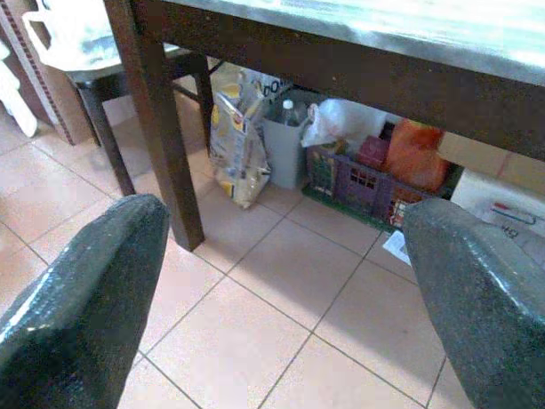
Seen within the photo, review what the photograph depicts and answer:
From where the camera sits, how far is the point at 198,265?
1022mm

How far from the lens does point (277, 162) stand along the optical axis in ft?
3.89

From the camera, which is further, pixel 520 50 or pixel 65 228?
pixel 65 228

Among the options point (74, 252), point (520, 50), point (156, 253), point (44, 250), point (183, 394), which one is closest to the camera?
point (74, 252)

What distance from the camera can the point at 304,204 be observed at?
118.5cm

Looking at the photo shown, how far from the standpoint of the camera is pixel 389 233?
3.581 feet

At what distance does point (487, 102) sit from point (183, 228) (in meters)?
0.81

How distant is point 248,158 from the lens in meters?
1.06

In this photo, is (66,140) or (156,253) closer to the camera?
(156,253)

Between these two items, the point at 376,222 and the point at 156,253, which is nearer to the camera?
the point at 156,253

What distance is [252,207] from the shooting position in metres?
1.18

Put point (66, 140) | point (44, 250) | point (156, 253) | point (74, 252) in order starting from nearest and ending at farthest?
1. point (74, 252)
2. point (156, 253)
3. point (44, 250)
4. point (66, 140)

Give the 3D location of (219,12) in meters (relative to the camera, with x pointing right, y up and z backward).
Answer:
(-0.064, 0.232, -0.431)

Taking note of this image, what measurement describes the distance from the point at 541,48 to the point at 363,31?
145 millimetres

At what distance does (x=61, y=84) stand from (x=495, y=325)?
1.50m

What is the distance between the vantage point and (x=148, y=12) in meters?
0.57

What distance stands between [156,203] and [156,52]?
674 millimetres

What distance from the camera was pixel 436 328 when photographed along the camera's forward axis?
8.7cm

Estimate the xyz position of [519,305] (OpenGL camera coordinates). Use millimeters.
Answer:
(40, -16, -59)

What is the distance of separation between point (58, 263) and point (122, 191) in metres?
1.20

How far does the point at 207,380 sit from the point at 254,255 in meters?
0.35

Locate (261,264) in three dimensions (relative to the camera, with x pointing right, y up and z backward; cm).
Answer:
(-2.9, -16.7, -102.1)

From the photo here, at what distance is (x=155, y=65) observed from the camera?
0.69m
